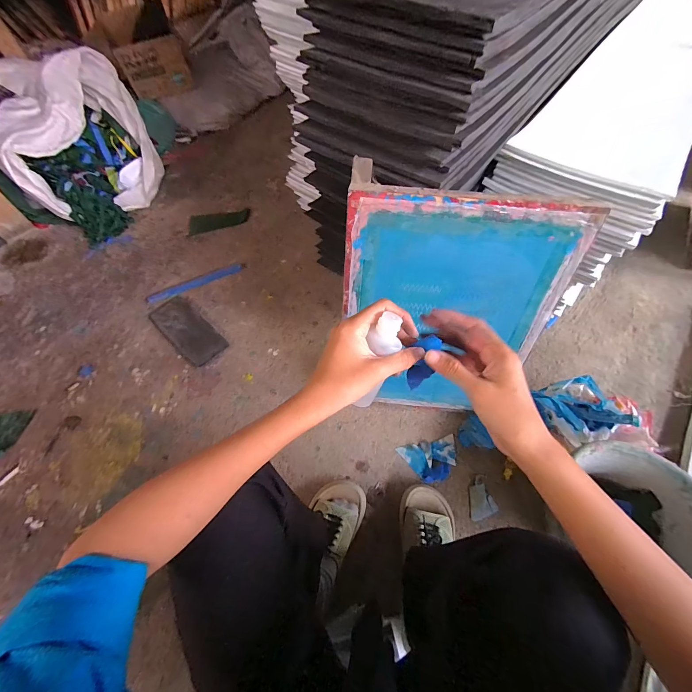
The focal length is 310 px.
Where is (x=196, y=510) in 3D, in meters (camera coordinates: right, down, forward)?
(-0.118, 0.131, 0.246)

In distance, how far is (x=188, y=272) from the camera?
3.182ft

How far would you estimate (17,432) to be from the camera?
0.722m

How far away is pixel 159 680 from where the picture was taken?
0.525 meters

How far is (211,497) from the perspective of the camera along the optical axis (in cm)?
24.9

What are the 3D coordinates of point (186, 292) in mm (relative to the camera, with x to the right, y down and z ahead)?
(-478, -161, 929)

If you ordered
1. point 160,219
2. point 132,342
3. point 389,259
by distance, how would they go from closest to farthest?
1. point 389,259
2. point 132,342
3. point 160,219

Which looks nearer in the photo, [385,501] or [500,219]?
[500,219]

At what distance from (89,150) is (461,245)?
131.4cm

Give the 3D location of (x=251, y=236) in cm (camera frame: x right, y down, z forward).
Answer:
(-32.1, -37.2, 105.5)

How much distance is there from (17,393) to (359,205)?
38.01 inches

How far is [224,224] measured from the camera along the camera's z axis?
1.085m

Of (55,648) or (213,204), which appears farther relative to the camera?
(213,204)

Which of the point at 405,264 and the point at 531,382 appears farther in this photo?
the point at 531,382

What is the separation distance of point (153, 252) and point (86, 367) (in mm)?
402

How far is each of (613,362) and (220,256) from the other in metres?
1.160

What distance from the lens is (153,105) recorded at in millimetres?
1273

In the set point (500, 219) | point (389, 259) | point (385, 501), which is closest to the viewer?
point (500, 219)

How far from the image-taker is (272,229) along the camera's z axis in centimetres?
107.0

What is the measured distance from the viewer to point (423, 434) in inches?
28.29

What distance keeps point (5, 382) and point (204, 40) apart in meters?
1.926

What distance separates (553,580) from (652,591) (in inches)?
3.13

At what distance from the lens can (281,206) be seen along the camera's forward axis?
44.87 inches
